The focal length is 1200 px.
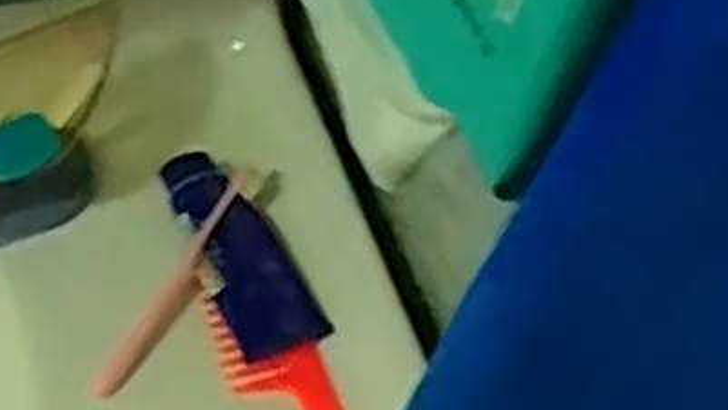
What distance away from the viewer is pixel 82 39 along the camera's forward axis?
80.4 centimetres

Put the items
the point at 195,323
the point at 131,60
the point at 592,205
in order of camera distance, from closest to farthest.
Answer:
the point at 592,205, the point at 195,323, the point at 131,60

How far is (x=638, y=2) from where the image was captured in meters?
0.329

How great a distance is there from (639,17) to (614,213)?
2.63 inches

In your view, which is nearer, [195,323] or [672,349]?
[672,349]

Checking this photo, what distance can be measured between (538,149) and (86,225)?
1.650ft

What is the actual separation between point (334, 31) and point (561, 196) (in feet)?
0.493

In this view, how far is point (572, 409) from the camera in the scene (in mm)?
414

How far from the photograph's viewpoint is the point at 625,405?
41.1 cm

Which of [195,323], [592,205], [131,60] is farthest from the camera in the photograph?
[131,60]

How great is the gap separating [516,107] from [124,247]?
1.545ft

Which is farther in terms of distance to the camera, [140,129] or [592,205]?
[140,129]

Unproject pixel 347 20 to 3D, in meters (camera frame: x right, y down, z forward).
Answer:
(-0.006, -0.073, 0.474)

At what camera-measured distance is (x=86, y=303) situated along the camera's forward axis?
2.524 ft

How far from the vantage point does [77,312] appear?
30.18 inches

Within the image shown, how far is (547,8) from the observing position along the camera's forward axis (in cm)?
34.4

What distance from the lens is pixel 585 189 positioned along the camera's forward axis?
36.7 cm

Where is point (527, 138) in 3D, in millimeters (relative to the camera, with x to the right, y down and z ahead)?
(48, -20, 364)

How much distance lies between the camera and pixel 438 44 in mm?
407

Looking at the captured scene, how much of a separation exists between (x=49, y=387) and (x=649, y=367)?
17.65 inches

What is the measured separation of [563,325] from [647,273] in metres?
0.032

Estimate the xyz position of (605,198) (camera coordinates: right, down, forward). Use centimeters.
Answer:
(7.2, -0.2, 36.9)

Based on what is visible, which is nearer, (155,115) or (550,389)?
(550,389)
